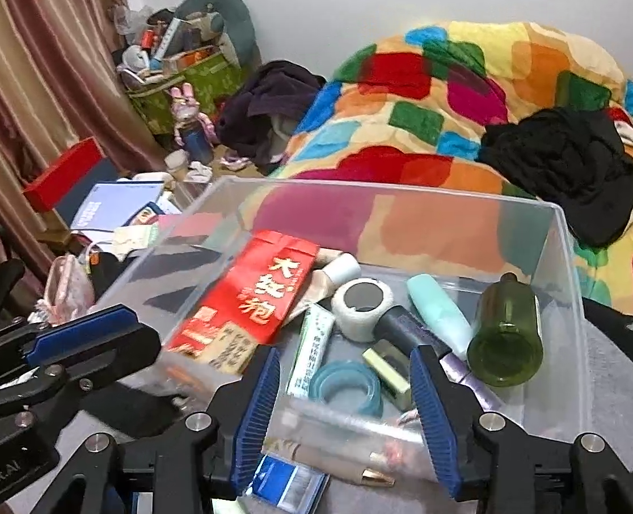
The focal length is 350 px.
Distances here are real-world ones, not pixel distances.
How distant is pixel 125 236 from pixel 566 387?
0.830m

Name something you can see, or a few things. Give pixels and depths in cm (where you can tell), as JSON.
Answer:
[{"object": "red packet", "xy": [258, 296], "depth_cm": 23.6}, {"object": "white toothpaste tube", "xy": [312, 355], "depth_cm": 20.3}, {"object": "gold-tipped pen", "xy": [343, 463], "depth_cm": 15.7}, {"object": "blue tape ring", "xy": [349, 383]}, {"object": "mint tube", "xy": [439, 313], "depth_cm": 20.8}, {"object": "clear plastic bin", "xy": [570, 290]}]

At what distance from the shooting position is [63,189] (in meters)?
0.867

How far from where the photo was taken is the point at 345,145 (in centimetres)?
57.6

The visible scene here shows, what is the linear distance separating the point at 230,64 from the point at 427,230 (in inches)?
67.44

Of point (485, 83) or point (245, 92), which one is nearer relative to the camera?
point (485, 83)

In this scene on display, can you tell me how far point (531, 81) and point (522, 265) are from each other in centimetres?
61.0

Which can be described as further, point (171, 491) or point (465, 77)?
point (465, 77)

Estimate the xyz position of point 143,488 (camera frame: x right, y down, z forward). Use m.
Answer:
(-0.043, 0.054, 0.063)

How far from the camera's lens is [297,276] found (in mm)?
246

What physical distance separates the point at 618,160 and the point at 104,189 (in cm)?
118.1

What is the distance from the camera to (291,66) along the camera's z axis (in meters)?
0.957

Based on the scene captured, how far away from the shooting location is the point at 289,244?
26.5 centimetres

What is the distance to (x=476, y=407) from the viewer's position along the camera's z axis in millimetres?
80

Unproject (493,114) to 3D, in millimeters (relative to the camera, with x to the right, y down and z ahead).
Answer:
(356, -298, 612)

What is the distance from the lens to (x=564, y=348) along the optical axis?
4.93 inches

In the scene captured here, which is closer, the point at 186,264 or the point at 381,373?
the point at 381,373

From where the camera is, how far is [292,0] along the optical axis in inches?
54.38
